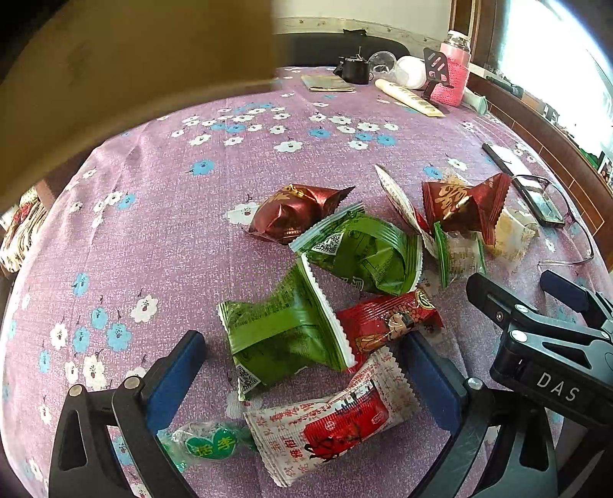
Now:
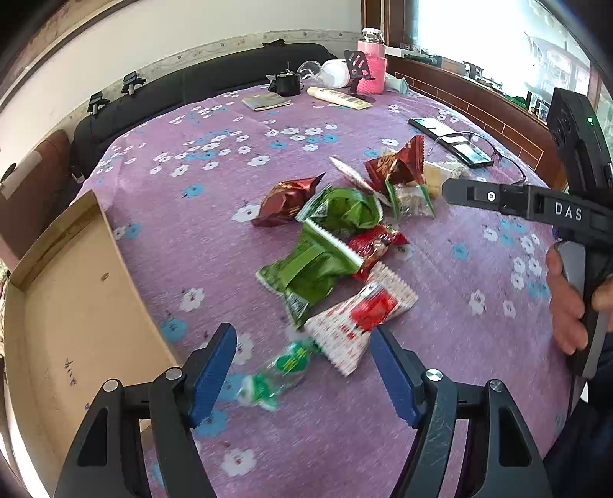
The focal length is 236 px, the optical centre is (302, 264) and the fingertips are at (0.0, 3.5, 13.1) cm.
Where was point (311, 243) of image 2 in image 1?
[291, 301]
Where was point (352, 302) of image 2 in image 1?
[314, 413]
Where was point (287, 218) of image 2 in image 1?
[278, 241]
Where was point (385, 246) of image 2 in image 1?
[406, 327]
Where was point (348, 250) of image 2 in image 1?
[338, 331]
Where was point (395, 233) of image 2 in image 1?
[428, 308]
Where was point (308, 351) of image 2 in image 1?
[237, 442]
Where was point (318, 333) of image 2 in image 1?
[255, 431]
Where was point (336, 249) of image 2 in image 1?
[326, 320]
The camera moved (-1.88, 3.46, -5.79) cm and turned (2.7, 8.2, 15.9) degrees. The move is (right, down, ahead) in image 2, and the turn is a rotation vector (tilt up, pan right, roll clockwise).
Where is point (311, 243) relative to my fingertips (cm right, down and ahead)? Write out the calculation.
Match in image 1: (291, 301)
Lens distortion: small
Without the rotation = (291, 301) rotated by (-2.7, -8.2, -15.9) degrees = (269, 319)
Shift in y = 319 − 243 = 76 px
Pixels from centre = 319 − 264 = 55 px
Depth = (focal length × move down − pixels from centre × move ahead) / shift = (236 × 3.46 − 55 × (-5.79)) / 76 = (816.56 − (-318.45)) / 76 = 1135.01 / 76 = 14.9 cm
Right of the camera = (x − centre x) × depth / focal length = (311 − 302) × 14.9 / 236 = 0.6 cm
Down from the camera = (y − centre y) × depth / focal length = (243 − 264) × 14.9 / 236 = -1.3 cm
Offset = (right, down, depth) − fingertips = (0.6, -1.3, 14.9) − (0.0, 3.5, 13.1) = (0.6, -4.8, 1.8) cm
Between the fingers? no
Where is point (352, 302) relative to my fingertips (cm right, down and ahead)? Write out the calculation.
Match in image 1: (314, 413)
Lens distortion: too large to triangulate
Depth by eye ≈ 13.2 cm
Right of the camera = (x − centre x) × depth / focal length = (352 − 302) × 13.2 / 236 = 2.8 cm
Down from the camera = (y − centre y) × depth / focal length = (302 − 264) × 13.2 / 236 = 2.1 cm
Offset = (right, down, depth) − fingertips = (2.8, 2.1, 13.2) − (0.0, 3.5, 13.1) = (2.8, -1.4, 0.1) cm
Between the fingers? maybe
